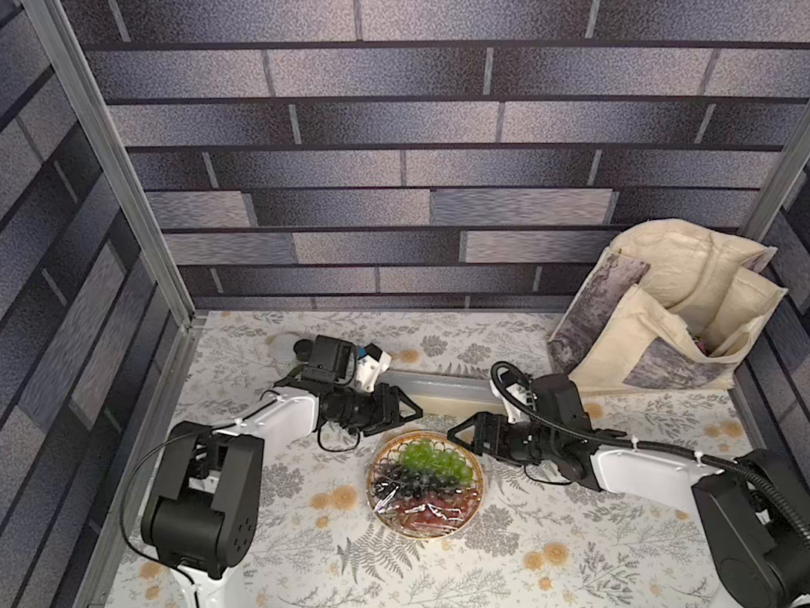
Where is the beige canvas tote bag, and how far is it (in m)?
(669, 306), 1.091 m
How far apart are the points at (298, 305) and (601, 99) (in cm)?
75.0
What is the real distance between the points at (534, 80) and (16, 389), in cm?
90.7
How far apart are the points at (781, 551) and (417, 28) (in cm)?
83.0
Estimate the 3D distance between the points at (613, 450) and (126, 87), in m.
0.929
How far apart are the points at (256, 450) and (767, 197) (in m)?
1.022
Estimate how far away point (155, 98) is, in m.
0.900
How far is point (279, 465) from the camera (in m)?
0.997
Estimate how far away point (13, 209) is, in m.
0.742
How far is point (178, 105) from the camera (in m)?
0.913
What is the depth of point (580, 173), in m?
1.026
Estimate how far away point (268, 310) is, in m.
1.254
